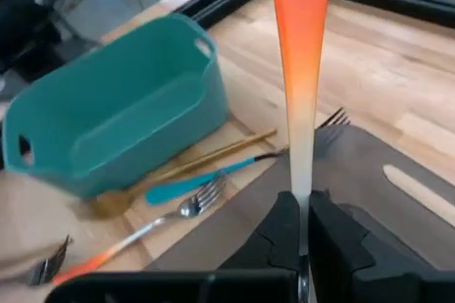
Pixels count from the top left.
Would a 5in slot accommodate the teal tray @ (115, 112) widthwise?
No
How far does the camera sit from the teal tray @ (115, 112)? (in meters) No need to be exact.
0.39m
